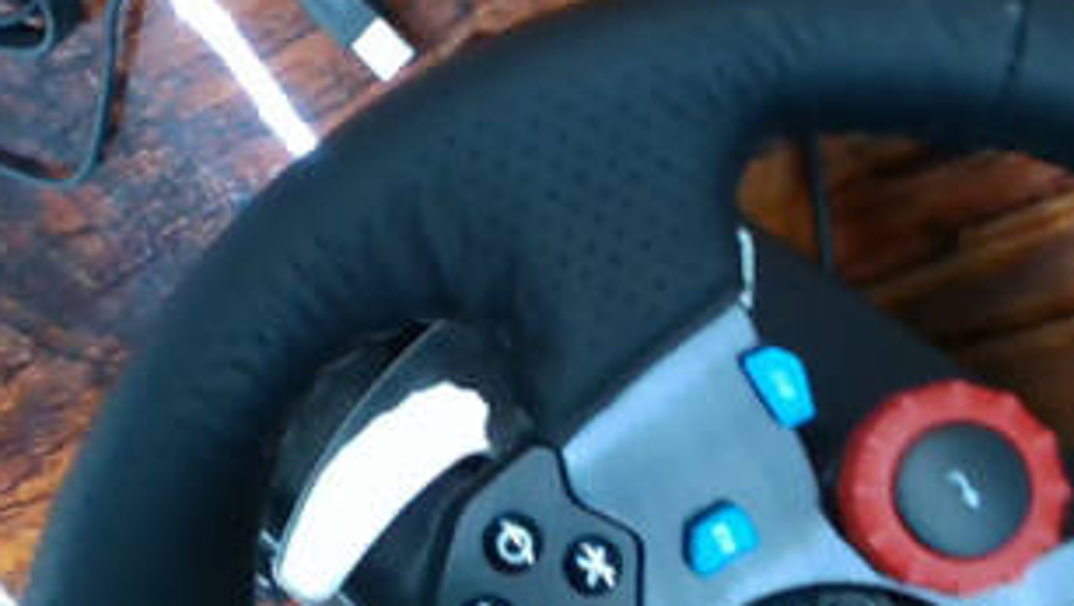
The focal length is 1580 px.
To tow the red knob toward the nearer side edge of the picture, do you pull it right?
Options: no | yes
yes
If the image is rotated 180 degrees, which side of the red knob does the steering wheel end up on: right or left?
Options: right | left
right
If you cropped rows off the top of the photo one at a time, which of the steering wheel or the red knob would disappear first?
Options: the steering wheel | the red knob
the steering wheel
